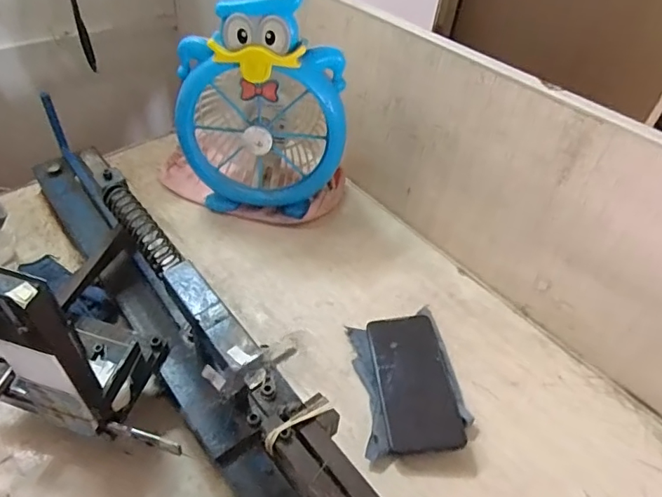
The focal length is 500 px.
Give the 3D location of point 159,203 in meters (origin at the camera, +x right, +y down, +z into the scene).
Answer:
(-0.269, -0.071, 0.756)

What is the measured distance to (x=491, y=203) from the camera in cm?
63.6

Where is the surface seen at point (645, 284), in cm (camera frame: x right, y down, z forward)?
(31.5, 3.6, 52.5)

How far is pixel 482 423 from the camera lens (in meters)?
0.552

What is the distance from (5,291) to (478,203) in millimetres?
536

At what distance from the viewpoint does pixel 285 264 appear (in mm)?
692

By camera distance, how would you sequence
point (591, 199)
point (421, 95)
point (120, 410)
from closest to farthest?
point (120, 410)
point (591, 199)
point (421, 95)

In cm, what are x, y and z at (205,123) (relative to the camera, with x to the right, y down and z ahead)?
(-19.3, -19.2, 74.7)

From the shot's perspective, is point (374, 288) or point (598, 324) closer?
point (598, 324)

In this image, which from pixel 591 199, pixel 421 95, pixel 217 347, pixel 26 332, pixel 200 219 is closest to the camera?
pixel 26 332

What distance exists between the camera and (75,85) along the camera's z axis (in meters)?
1.045

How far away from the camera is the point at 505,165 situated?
0.596m

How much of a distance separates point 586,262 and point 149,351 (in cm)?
47.9

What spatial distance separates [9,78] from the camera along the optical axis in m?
1.036

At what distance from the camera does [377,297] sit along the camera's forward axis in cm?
66.3

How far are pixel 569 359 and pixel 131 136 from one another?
1.112m

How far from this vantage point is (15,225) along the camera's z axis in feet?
2.297

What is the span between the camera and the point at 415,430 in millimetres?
520

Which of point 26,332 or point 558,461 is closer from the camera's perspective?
point 26,332

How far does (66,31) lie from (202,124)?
46.6cm

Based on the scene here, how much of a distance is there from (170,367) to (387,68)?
1.539 feet

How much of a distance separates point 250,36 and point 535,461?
56.2 centimetres
